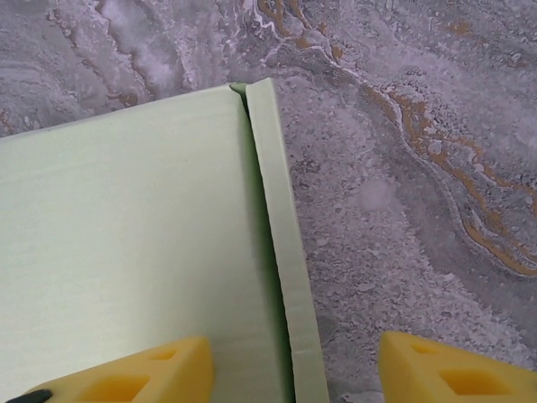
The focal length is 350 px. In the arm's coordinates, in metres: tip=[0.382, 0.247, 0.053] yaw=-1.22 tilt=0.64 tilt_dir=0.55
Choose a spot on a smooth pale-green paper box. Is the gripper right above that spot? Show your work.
Smooth pale-green paper box: pixel (149, 226)
Spot straight below the gripper: (294, 350)
Error right in the picture ≈ -0.039 m
Error up in the picture ≈ 0.033 m
Picture right, in the arm's axes = (cos(yaw), sin(yaw)) = (cos(-1.22), sin(-1.22)) = (0.344, -0.939)
Picture up, in the arm's axes = (-sin(yaw), cos(yaw)) = (0.939, 0.344)
Move = error right × picture right + error up × picture up = -0.039 × (0.344, -0.939) + 0.033 × (0.939, 0.344) = (0.018, 0.048) m
New position = tip + move = (0.382, 0.247) + (0.018, 0.048) = (0.400, 0.295) m
Length of the move = √(0.018² + 0.048²) = 0.051 m
Lined up (within 0.02 m)? 0.051 ≥ 0.02, so no
